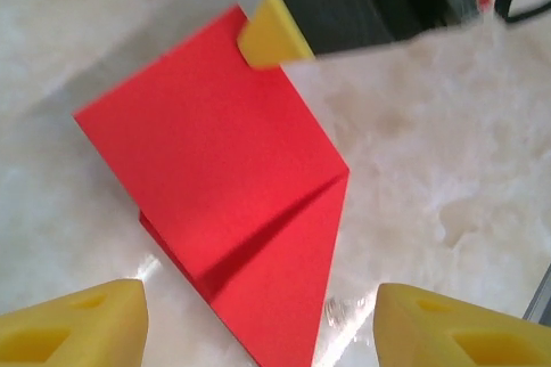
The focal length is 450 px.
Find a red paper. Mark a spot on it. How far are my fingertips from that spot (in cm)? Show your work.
Where the fingertips would meet: pixel (261, 303), depth ≈ 9.4 cm
Red paper: pixel (233, 174), depth ≈ 21.1 cm
Forward = object depth − fingertip depth = 21.1 − 9.4 = 11.7 cm
Right of the fingertips ≈ -1.2 cm
Down from the fingertips ≈ -1.8 cm
Straight-line distance = √(forward² + right² + down²) = √(11.7² + (-1.2)² + (-1.8)²) = 11.9 cm
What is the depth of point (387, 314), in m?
0.085
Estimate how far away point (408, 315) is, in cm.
7.5
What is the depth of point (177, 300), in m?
0.234
